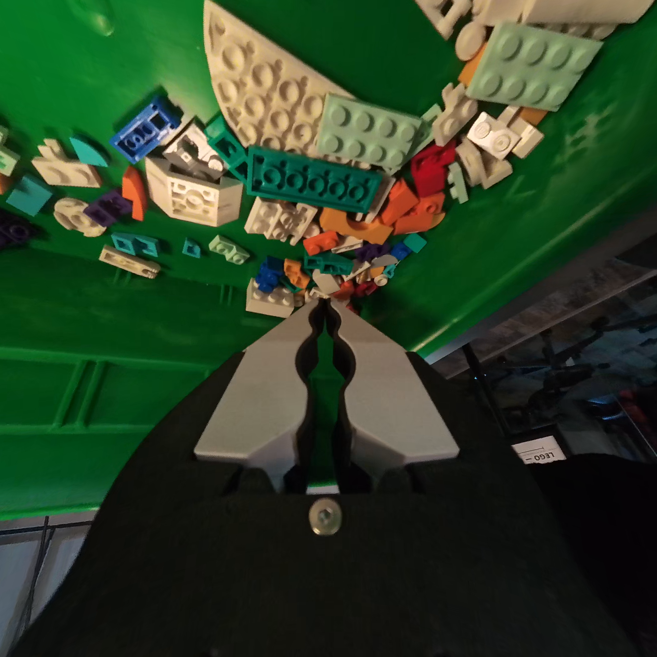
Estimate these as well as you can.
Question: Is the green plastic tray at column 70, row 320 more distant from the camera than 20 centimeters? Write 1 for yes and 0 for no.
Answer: 0

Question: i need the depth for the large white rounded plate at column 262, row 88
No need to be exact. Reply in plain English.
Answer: The depth of the large white rounded plate at column 262, row 88 is 8 centimeters.

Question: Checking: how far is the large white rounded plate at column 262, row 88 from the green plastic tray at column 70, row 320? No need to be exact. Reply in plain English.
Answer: The actual distance between the large white rounded plate at column 262, row 88 and the green plastic tray at column 70, row 320 is close to 11 centimeters.

